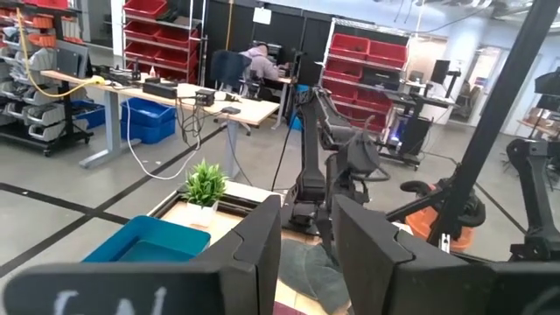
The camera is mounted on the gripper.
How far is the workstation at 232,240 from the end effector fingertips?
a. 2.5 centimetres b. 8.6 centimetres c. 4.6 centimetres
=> c.
